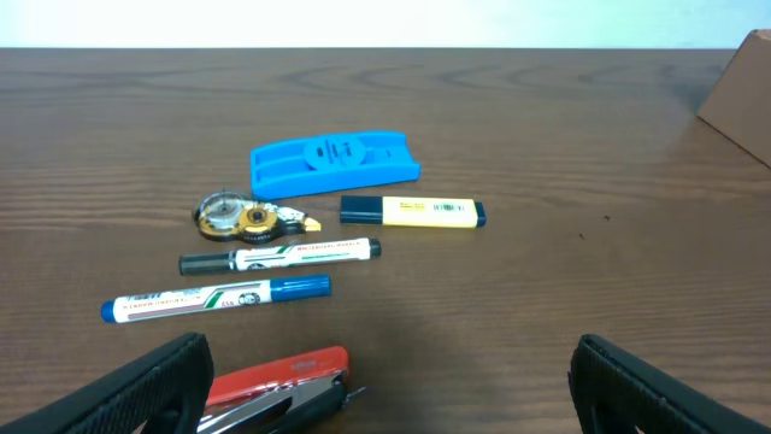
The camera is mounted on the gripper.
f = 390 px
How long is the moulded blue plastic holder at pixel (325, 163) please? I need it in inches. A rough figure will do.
5 inches
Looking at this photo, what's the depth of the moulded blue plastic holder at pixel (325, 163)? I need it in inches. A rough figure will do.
13 inches
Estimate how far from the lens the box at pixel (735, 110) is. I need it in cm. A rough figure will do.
42 centimetres
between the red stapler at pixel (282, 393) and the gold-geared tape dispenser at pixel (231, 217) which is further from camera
the gold-geared tape dispenser
